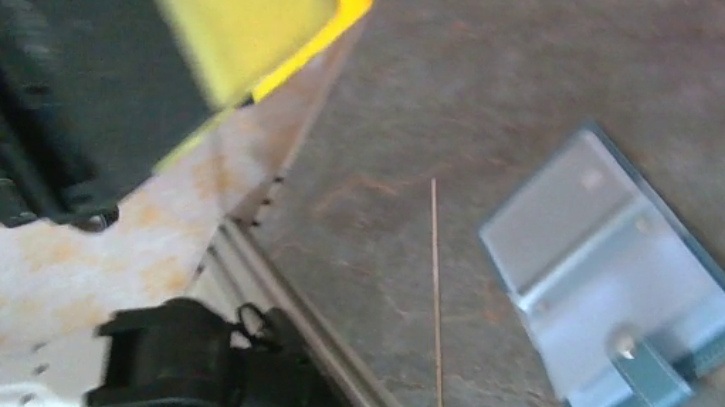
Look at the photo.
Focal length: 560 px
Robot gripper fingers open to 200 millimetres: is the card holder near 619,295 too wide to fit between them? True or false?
false
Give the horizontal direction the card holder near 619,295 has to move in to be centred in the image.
left
